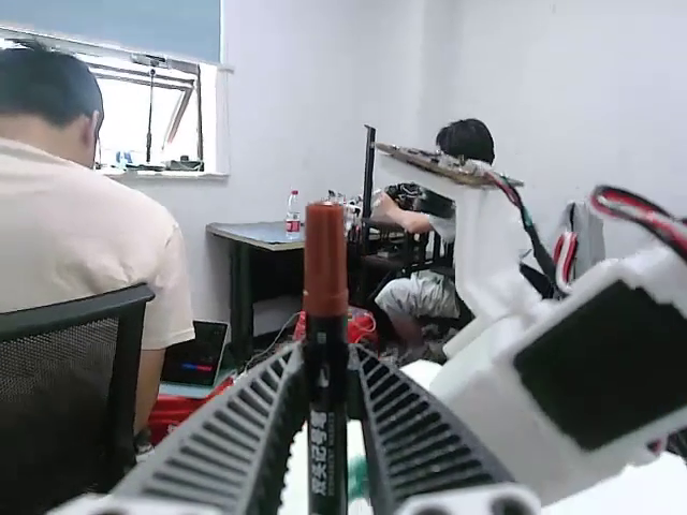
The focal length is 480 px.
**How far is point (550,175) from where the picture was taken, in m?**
2.32

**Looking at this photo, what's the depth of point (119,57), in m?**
1.99

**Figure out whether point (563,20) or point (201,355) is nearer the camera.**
point (201,355)

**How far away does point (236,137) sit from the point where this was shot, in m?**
2.31

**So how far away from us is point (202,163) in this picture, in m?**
2.27

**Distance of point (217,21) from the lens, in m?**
2.12

